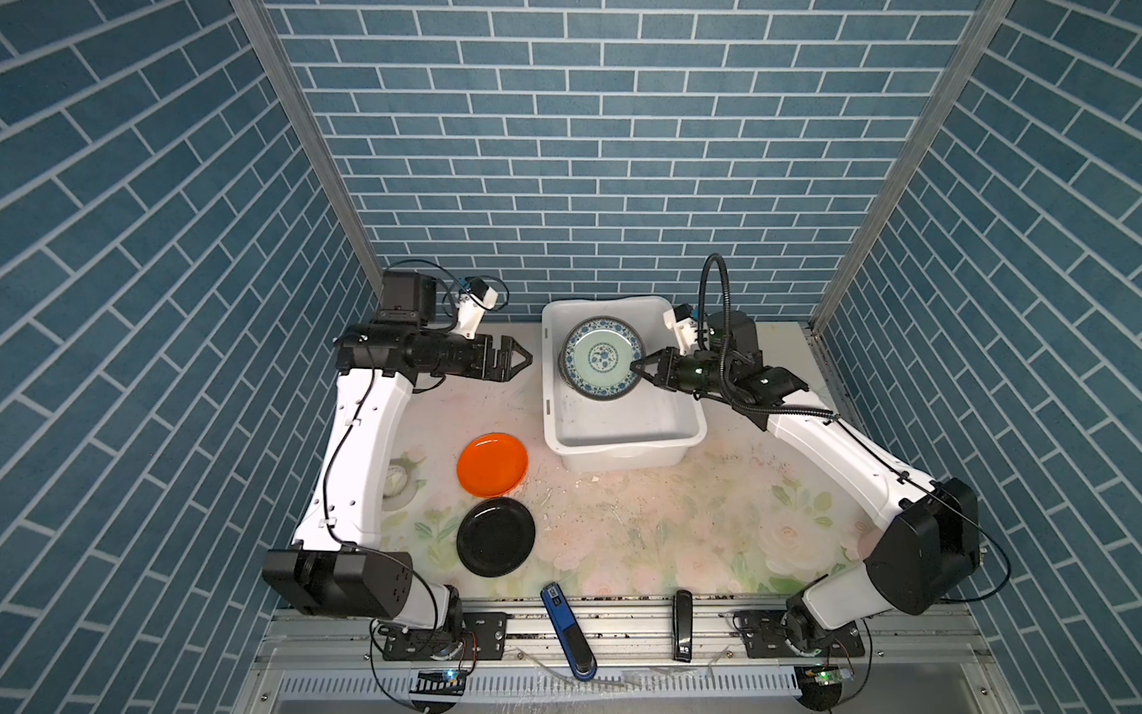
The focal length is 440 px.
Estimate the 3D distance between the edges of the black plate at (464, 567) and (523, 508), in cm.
14.8
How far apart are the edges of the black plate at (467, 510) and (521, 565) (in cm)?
15.4
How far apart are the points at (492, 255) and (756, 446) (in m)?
0.782
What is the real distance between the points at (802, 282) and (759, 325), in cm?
16.0
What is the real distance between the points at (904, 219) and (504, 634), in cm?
114.2
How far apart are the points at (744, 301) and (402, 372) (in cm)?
98.9
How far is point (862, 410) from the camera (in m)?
1.082
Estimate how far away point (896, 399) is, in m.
0.961
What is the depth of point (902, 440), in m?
0.943
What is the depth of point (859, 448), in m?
0.495
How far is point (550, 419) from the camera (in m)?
0.869
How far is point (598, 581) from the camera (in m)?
0.812
